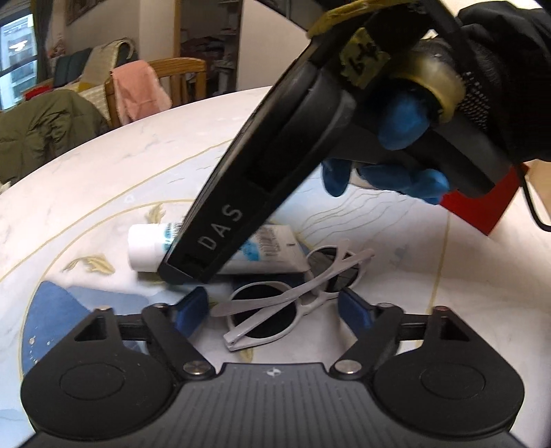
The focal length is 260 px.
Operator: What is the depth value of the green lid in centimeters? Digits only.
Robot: Green lid not visible.
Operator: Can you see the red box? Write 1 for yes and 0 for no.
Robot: 1
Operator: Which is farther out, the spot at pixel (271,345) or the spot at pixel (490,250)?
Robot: spot at pixel (490,250)
